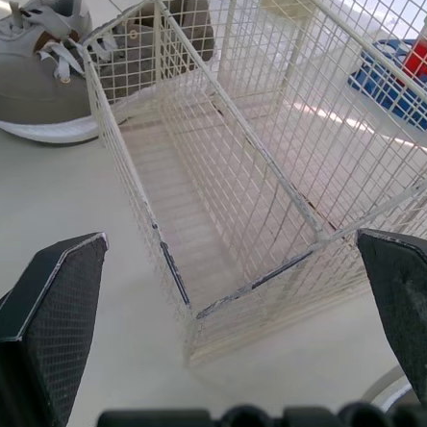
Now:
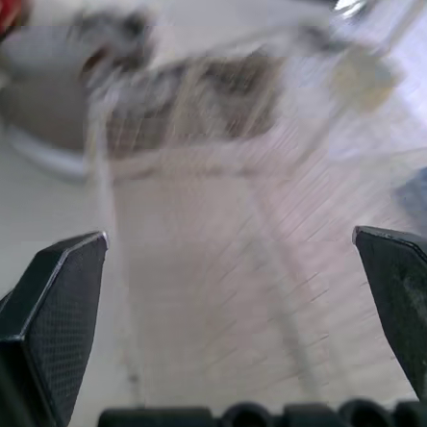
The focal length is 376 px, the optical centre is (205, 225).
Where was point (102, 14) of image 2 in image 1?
out of view
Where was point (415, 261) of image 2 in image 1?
on the gripper
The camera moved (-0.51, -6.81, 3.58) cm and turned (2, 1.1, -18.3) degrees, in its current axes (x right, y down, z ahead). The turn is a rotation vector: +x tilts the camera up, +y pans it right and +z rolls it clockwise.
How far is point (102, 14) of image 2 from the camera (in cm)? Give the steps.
Match in image 1: out of view, so can't triangulate
Estimated depth ≈ 38.5 cm
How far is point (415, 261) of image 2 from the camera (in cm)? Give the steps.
Match in image 1: it moves with the camera, so can't triangulate
Estimated depth ≈ 7.3 cm
